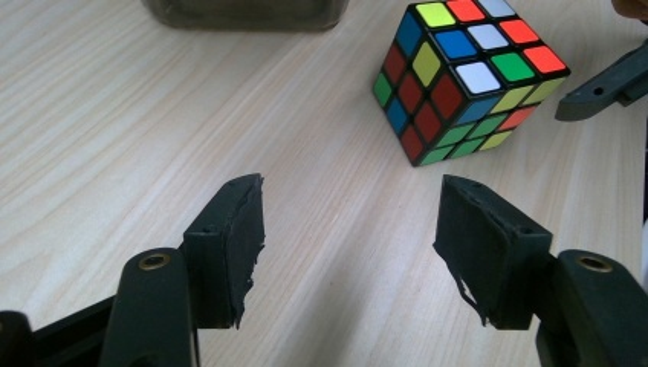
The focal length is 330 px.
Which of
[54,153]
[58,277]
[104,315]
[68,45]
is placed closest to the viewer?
[104,315]

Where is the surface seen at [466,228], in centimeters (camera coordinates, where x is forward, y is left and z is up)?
(8.2, -3.5, -1.1)

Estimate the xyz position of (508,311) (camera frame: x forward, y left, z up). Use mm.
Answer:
(71, -40, -28)

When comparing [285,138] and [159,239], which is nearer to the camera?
[159,239]

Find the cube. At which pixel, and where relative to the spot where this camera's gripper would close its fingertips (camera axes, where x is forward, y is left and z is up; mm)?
(465, 78), offset (19, -47, 50)

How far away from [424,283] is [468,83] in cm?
8.8

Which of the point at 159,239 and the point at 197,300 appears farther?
the point at 159,239

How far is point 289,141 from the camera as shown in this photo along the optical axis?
0.175 metres

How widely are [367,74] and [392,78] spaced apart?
1.43 inches

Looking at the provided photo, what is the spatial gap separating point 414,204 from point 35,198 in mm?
173

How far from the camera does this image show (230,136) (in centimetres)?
17.1

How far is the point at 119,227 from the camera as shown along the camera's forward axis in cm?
14.2

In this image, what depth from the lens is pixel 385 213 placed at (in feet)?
0.534

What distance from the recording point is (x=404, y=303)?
144 millimetres

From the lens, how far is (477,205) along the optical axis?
3.08 inches

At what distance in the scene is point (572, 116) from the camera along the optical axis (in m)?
0.138

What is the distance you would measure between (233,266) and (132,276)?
1.9 cm

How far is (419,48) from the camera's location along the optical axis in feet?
0.484
